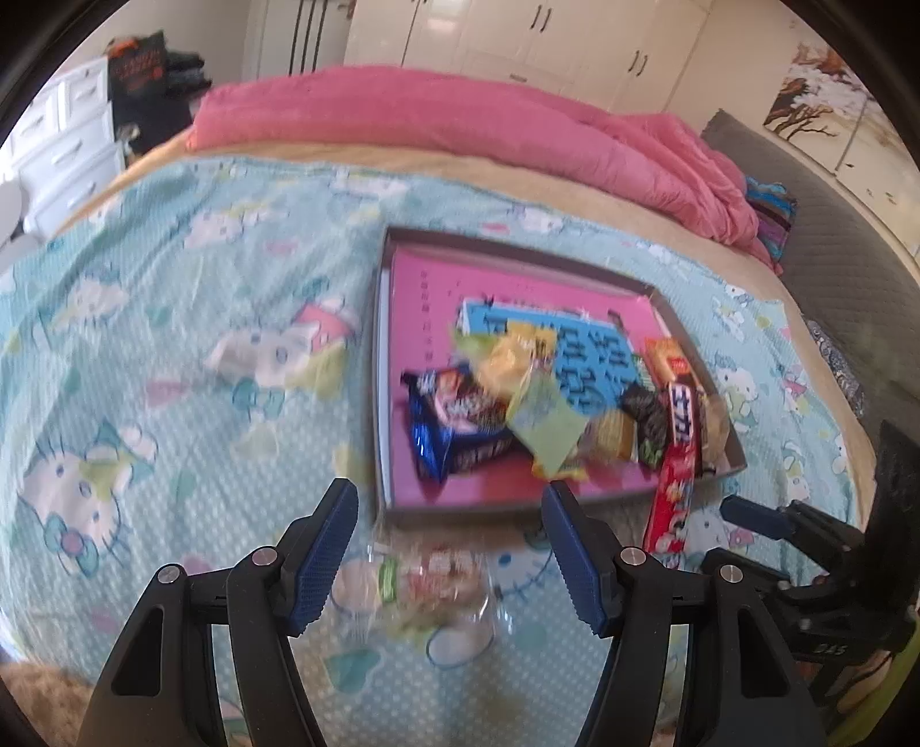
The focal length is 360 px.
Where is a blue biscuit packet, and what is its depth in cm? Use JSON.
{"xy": [458, 429], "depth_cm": 18.1}
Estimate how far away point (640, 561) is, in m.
0.070
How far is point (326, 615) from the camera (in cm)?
13.6
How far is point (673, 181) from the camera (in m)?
0.648
